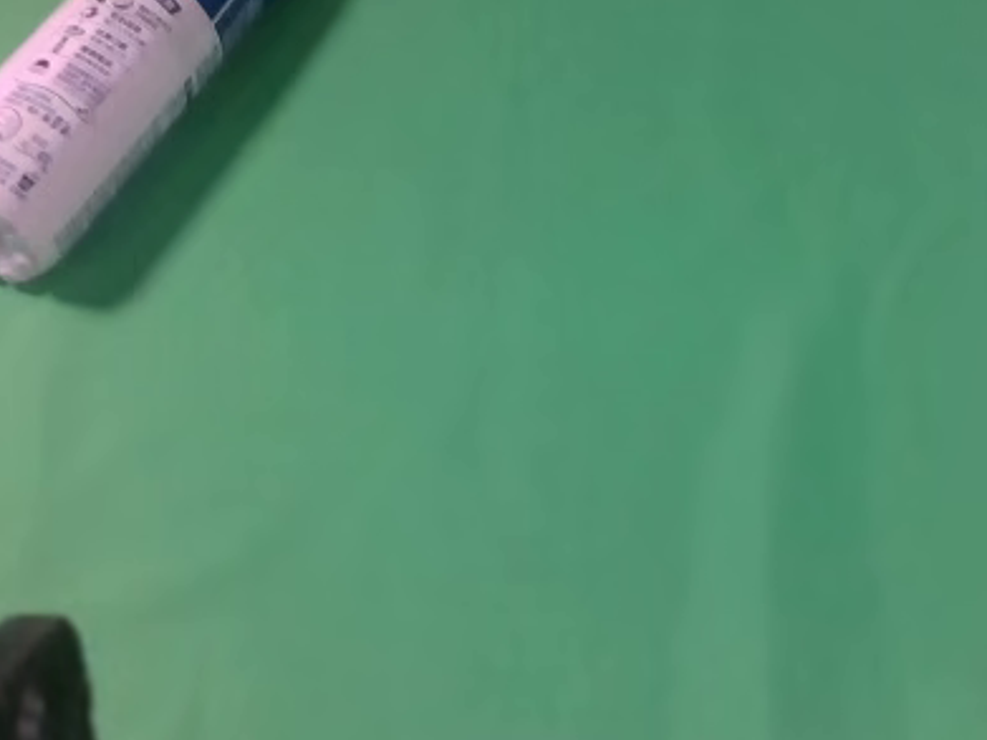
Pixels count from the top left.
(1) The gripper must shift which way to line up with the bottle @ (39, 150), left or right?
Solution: left
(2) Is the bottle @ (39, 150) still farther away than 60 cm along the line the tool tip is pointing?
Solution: no
